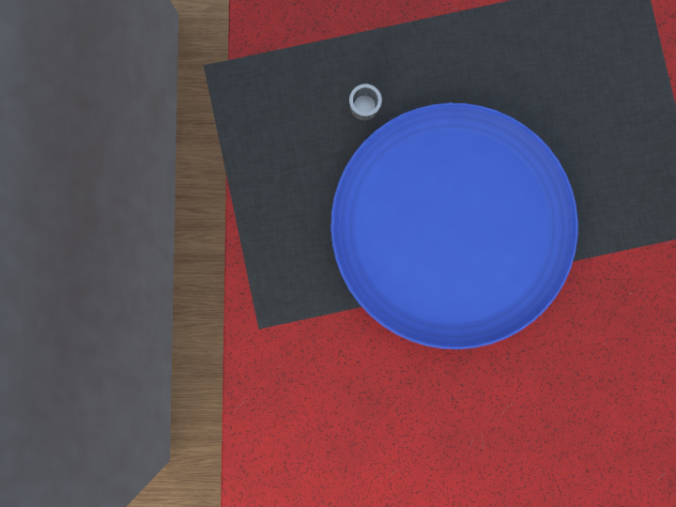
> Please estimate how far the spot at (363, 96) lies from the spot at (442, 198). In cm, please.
13.9
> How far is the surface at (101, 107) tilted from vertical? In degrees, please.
0
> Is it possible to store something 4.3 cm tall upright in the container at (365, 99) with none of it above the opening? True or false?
False.
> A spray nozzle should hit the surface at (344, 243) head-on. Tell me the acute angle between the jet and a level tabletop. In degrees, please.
64
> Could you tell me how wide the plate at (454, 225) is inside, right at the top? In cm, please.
25.4
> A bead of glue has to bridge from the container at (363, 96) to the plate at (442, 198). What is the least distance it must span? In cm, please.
1.4
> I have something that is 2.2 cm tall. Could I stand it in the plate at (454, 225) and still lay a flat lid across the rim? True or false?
False.
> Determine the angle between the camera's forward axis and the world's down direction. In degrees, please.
3
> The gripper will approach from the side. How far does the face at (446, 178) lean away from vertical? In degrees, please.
90
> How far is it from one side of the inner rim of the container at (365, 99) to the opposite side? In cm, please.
2.6
